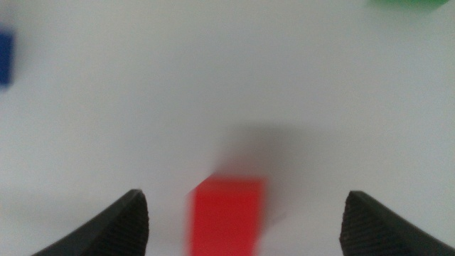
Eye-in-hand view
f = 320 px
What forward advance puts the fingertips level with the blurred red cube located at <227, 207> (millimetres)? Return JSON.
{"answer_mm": 106}
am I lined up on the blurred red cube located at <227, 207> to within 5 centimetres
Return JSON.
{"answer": false}
